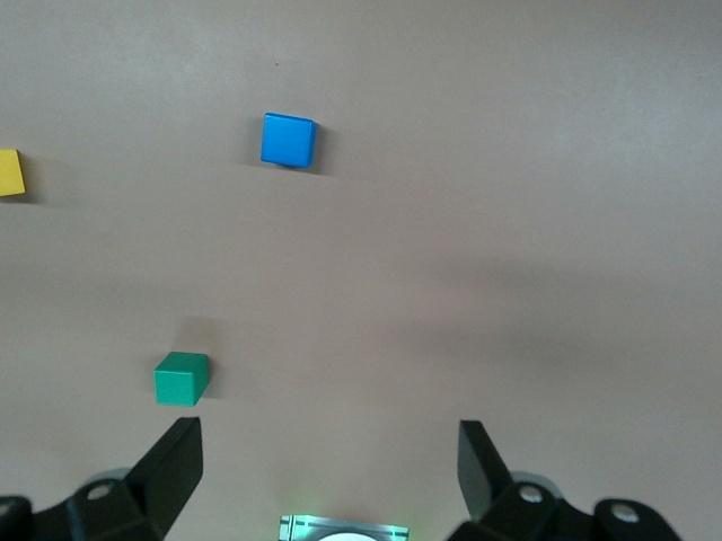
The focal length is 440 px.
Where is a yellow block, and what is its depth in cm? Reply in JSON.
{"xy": [11, 175], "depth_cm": 49.4}
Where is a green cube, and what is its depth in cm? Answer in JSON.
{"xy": [182, 374], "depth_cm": 53.5}
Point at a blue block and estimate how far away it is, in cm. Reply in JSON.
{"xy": [289, 135], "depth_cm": 45.5}
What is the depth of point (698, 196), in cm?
52.6
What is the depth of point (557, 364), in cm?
58.8
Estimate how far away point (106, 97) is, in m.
0.49
